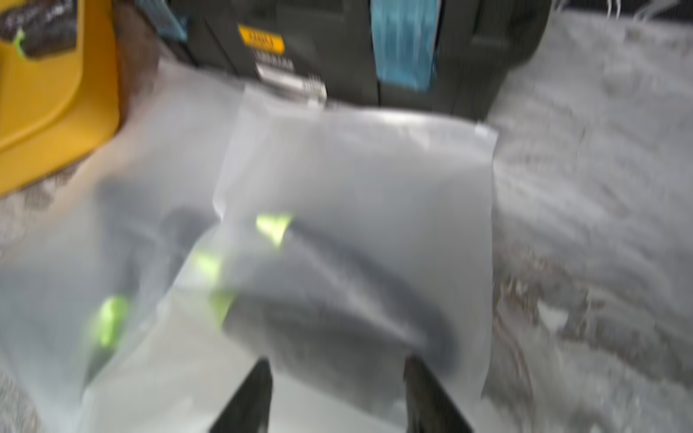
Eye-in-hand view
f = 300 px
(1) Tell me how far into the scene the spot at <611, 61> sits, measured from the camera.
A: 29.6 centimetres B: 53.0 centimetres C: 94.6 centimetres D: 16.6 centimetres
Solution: A: 29.6 centimetres
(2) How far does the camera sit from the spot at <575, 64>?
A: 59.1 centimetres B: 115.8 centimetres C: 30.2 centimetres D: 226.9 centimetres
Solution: C: 30.2 centimetres
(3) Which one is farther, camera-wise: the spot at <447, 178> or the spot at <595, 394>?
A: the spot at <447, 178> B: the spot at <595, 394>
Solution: A: the spot at <447, 178>
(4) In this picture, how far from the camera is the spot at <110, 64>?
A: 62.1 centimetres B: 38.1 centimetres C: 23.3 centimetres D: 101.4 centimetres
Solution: B: 38.1 centimetres
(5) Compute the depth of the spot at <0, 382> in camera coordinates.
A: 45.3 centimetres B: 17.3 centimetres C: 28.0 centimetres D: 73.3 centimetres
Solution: C: 28.0 centimetres
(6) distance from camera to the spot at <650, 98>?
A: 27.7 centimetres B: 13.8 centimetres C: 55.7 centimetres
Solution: A: 27.7 centimetres
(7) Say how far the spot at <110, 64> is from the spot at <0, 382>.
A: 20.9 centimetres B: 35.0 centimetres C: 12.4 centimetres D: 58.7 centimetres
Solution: B: 35.0 centimetres
